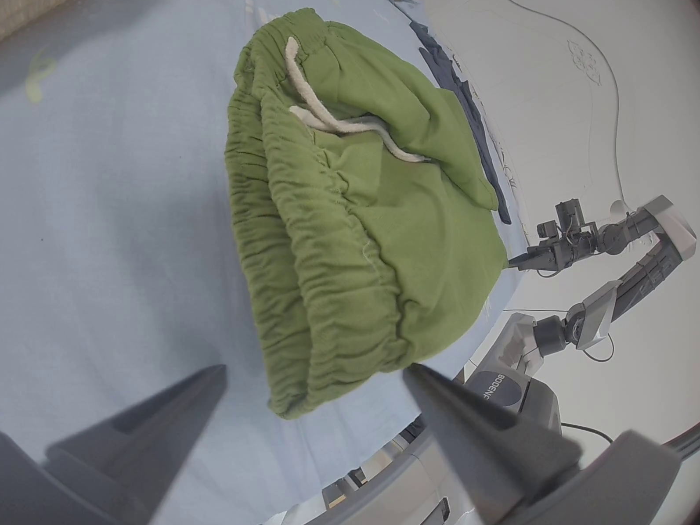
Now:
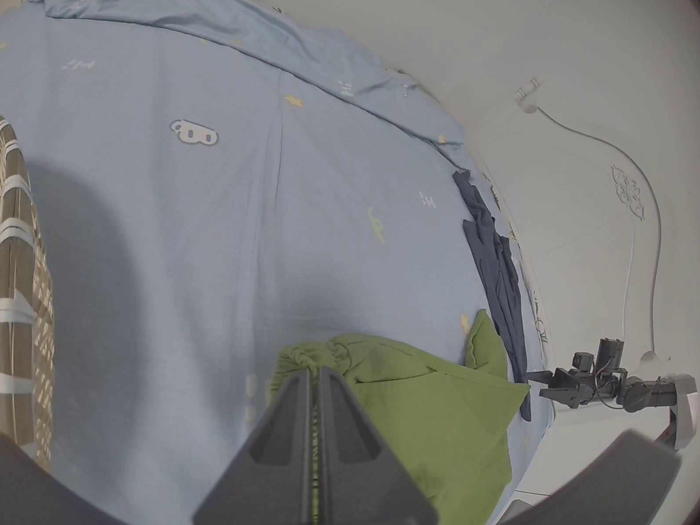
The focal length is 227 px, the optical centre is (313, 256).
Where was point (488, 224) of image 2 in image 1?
[444, 59]
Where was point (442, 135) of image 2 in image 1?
out of view
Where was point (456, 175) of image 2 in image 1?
[412, 24]
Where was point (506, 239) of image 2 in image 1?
[465, 83]
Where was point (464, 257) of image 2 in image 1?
[420, 61]
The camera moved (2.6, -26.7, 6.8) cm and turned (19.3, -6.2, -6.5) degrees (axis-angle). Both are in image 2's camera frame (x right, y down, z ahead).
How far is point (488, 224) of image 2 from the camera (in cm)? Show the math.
Same point in image 1: (444, 59)
Lens distortion: too large to triangulate
Depth ≈ 53.1 cm
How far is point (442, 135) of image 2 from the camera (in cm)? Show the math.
Same point in image 1: out of view, so can't triangulate
Depth ≈ 59.9 cm
